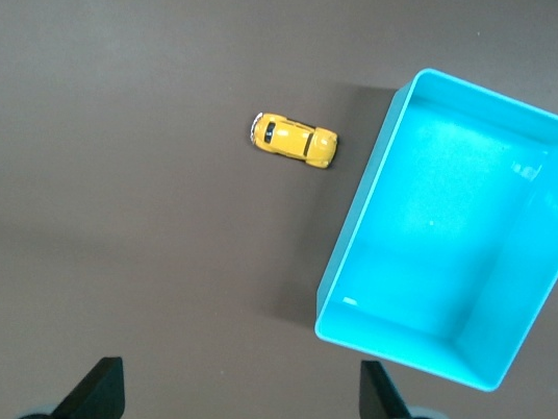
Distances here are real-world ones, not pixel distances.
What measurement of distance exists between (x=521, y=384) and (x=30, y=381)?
2.433 feet

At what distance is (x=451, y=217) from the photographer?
0.55 metres

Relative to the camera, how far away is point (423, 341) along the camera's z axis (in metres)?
0.55

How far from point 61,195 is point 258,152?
27.4cm

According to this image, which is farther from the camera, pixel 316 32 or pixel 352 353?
pixel 352 353

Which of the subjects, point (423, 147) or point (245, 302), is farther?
point (245, 302)

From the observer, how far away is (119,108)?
519 mm

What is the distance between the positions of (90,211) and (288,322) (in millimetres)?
318

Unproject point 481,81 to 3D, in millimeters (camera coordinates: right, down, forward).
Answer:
(255, -160, 513)

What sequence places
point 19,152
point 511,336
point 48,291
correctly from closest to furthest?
point 511,336 → point 19,152 → point 48,291

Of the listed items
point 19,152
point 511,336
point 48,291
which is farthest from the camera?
point 48,291

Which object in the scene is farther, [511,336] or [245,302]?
[245,302]

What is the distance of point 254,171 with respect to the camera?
0.54 m

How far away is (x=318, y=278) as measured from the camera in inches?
22.19

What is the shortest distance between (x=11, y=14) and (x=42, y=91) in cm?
9.5

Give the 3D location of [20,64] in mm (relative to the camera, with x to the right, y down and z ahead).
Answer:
(-329, -185, 509)

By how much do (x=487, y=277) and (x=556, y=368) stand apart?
0.624ft

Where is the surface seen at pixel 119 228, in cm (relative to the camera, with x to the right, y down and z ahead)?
(-22.0, 2.7, 55.0)

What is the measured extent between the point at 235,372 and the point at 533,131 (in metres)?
0.51

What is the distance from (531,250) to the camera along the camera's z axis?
0.48 m

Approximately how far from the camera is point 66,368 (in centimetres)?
59.1

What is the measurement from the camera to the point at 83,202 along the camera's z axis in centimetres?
54.3

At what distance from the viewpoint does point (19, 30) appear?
1.644 ft
